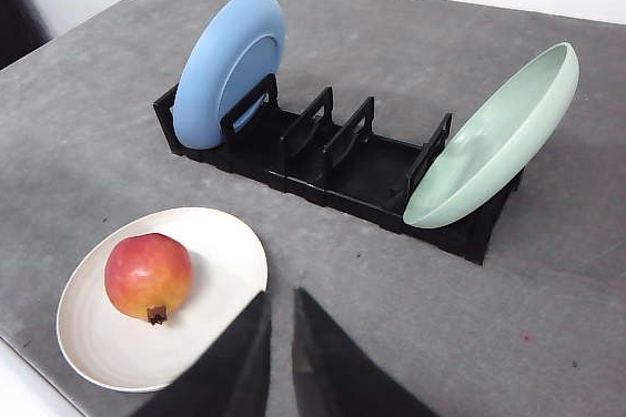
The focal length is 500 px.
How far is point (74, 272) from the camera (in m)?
0.504
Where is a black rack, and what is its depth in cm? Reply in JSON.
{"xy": [353, 171], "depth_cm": 57.6}
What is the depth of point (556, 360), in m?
0.394
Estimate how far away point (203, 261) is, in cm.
51.8
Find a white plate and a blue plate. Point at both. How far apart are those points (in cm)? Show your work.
White plate: pixel (123, 354), depth ~ 45.4 cm
Blue plate: pixel (238, 50), depth ~ 51.6 cm
Gap across the image ~ 30.7 cm
Depth gap = 51.6 - 45.4 = 6.2 cm
Total distance = sqrt(gap across the image**2 + depth gap**2) = sqrt(30.7**2 + 6.2**2) = 31.3 cm
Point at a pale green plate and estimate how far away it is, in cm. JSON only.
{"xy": [541, 102], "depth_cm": 35.0}
